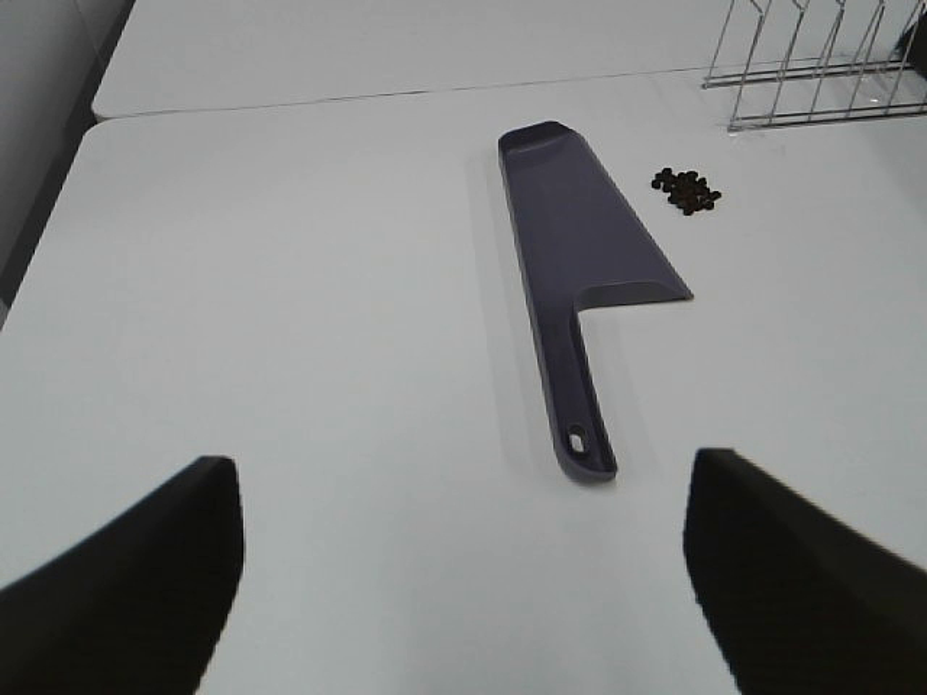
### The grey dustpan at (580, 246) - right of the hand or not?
Yep.

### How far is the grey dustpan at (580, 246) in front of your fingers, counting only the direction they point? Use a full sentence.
The fingertips would draw even with the grey dustpan at (580, 246) after a forward move of 0.421 meters.

